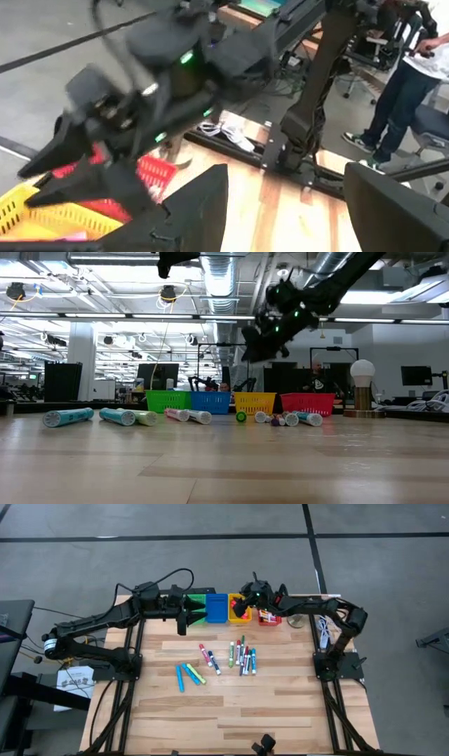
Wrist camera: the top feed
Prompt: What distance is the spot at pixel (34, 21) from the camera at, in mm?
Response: ~2902 mm.

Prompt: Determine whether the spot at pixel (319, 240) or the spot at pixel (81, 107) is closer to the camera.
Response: The spot at pixel (81, 107).

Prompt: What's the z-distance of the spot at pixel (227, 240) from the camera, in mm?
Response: ~530 mm.

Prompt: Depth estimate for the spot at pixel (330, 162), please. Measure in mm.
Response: ~797 mm.

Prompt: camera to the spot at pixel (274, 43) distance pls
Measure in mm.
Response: ~391 mm.

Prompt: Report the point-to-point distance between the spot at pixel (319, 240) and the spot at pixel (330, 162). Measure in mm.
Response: ~268 mm.

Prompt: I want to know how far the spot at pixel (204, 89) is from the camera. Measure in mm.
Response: ~345 mm.

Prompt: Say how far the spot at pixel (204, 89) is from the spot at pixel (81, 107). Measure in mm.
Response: ~119 mm.

